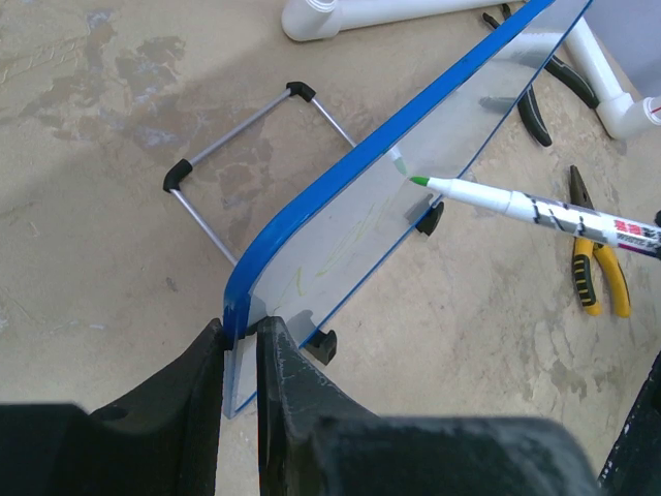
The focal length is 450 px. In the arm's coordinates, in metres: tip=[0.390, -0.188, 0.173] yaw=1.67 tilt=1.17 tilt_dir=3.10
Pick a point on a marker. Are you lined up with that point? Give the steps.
Marker: pixel (622, 233)
Where the gripper would land if lowered vertically: (248, 324)
Error right in the image ≈ 0.117 m
Error up in the image ≈ 0.030 m
Image right, in the arm's axes = (cos(yaw), sin(yaw)) = (cos(1.67), sin(1.67)) = (-0.099, 0.995)
Image up, in the arm's axes = (-sin(yaw), cos(yaw)) = (-0.995, -0.099)
Move = error right × image right + error up × image up = 0.117 × (-0.099, 0.995) + 0.030 × (-0.995, -0.099) = (-0.041, 0.113) m
Goal = tip + move = (0.390, -0.188) + (-0.041, 0.113) = (0.349, -0.075) m
Length of the move = √((-0.041)² + 0.113²) = 0.120 m
Lined up (within 0.02 m)? 0.120 ≥ 0.02, so no
